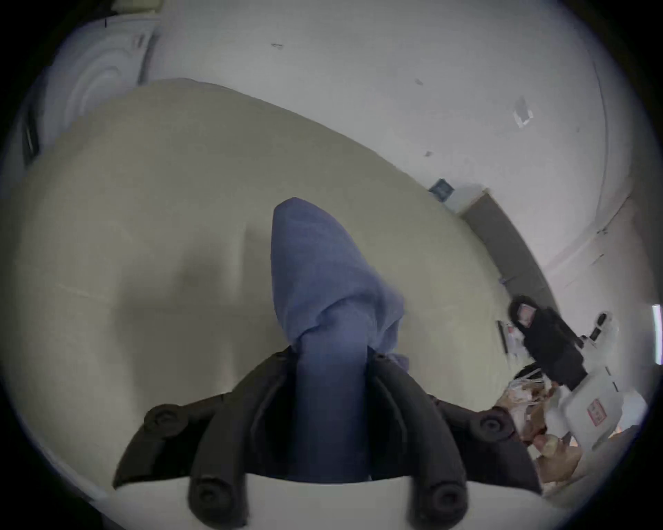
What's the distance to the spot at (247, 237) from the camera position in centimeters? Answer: About 21.6 cm
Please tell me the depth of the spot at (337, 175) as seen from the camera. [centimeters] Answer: About 44.3 cm
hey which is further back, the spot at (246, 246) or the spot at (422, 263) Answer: The spot at (422, 263)
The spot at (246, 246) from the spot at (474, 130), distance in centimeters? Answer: About 135.8 cm
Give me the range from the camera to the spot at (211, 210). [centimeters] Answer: About 20.7 cm
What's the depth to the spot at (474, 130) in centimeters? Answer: About 77.7 cm
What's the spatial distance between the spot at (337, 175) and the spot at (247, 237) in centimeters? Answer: About 31.4 cm
